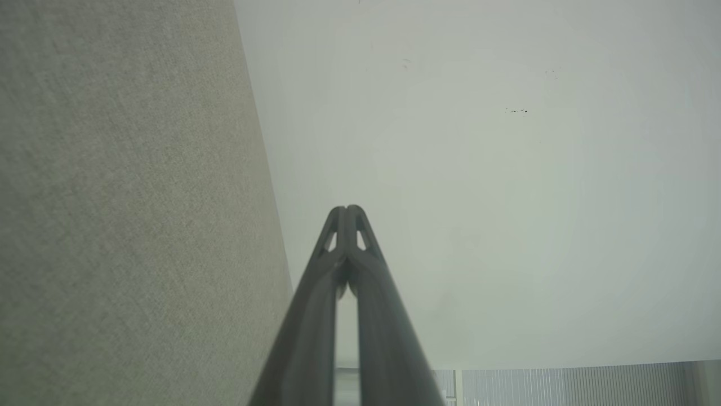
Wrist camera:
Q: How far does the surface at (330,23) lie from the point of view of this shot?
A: 20.0 in
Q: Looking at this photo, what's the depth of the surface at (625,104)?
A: 23.1 in
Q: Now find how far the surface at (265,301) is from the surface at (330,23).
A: 19.2 in
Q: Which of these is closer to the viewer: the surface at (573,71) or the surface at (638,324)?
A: the surface at (573,71)
